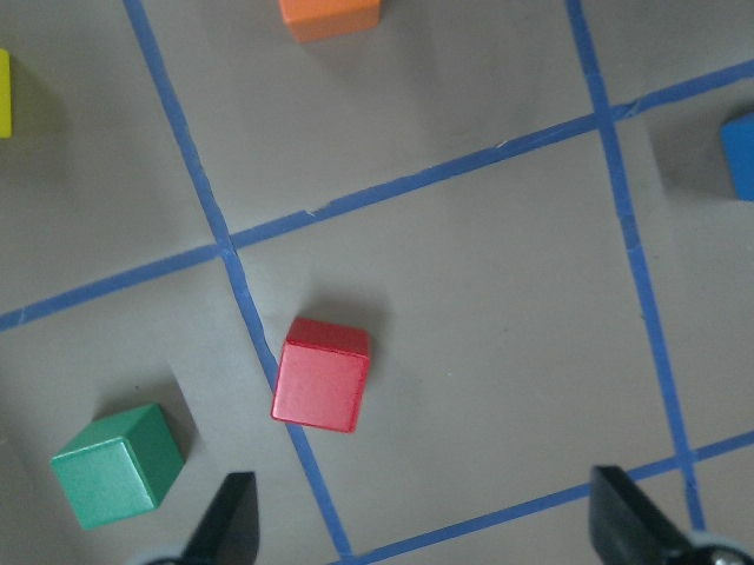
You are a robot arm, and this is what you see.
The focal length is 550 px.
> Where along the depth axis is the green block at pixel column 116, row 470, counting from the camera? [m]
0.313 meters
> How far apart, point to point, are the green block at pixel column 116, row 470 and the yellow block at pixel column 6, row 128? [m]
0.207 meters
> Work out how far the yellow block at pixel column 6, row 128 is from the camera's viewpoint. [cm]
31.6 centimeters
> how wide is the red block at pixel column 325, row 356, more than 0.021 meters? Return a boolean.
True
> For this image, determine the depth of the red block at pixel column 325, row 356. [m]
0.304 meters
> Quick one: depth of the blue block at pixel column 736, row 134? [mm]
321 millimeters
